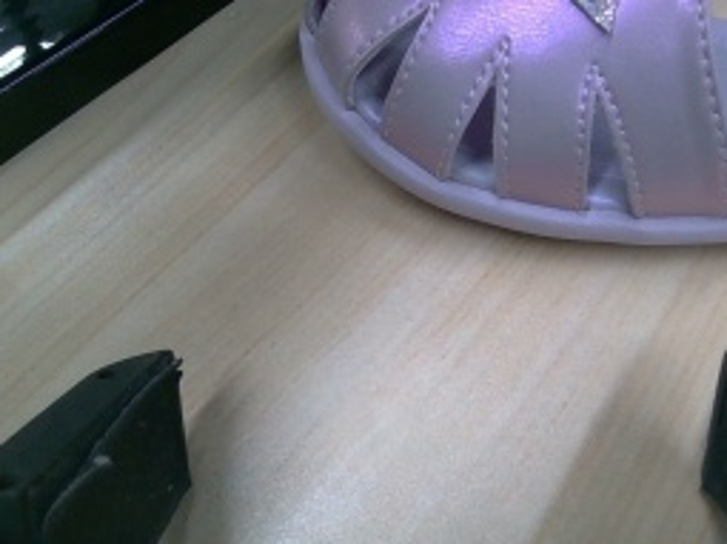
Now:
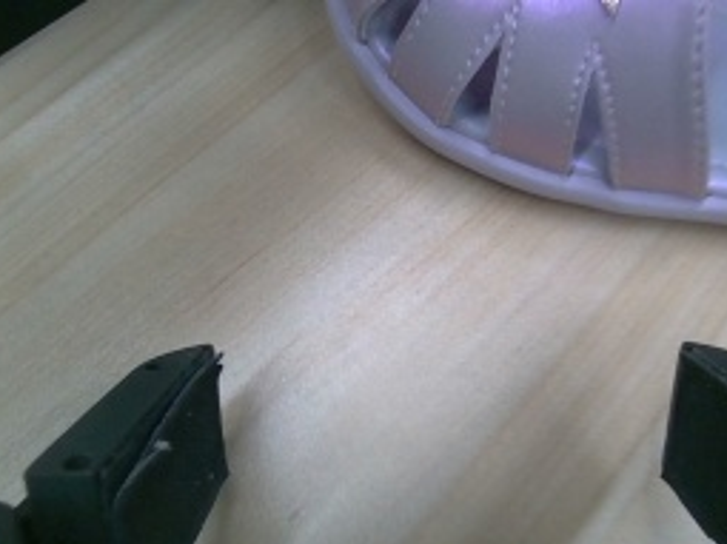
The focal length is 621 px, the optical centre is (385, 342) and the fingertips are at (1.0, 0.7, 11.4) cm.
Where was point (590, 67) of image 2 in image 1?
[593, 90]
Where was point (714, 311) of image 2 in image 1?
out of view
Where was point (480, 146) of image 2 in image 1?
[486, 194]
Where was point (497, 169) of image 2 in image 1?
[508, 215]
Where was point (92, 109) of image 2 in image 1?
[80, 215]
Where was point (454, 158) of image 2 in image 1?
[461, 211]
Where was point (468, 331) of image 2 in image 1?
[505, 392]
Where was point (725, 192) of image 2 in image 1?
out of view
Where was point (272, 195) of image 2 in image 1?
[273, 276]
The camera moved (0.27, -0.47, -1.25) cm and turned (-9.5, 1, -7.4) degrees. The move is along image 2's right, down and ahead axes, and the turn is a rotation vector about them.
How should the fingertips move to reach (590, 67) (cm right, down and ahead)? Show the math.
Same point in image 1: (593, 90)
Lens distortion: small
Without the rotation = (593, 90) rotated by (9.5, -1, 7.4) degrees = (638, -6)
Disparity in y = -6 − 67 = -73 px
Pixels from centre = -6 − 342 = -348 px
Depth = (focal length × move down − pixels from centre × move ahead) / disparity = (621 × (-0.47) − (-348) × (-1.25)) / (-73) = (-291.87 − 435) / (-73) = -726.87 / (-73) = 10.0 cm
Right of the camera = (x − centre x) × depth / focal length = (590 − 385) × 10.0 / 621 = 3.3 cm
Down from the camera = (y − centre y) × depth / focal length = (67 − 342) × 10.0 / 621 = -4.4 cm
From the fingertips = (right, down, depth) − fingertips = (3.3, -4.4, 10.0) − (1.0, 0.7, 11.4) = (2.3, -5.1, -1.4) cm
Would closing now pinch that exact spot? no
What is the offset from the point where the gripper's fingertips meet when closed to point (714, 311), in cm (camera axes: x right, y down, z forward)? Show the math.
Same point in image 1: out of view, so can't triangulate
Depth ≈ 12.8 cm
Right of the camera = (x − centre x) × depth / focal length = (714 − 385) × 12.8 / 621 = 6.8 cm
Down from the camera = (y − centre y) × depth / focal length = (311 − 342) × 12.8 / 621 = -0.6 cm
From the fingertips = (right, down, depth) − fingertips = (6.8, -0.6, 12.8) − (1.0, 0.7, 11.4) = (5.8, -1.3, 1.4) cm
Would closing now pinch that exact spot? no
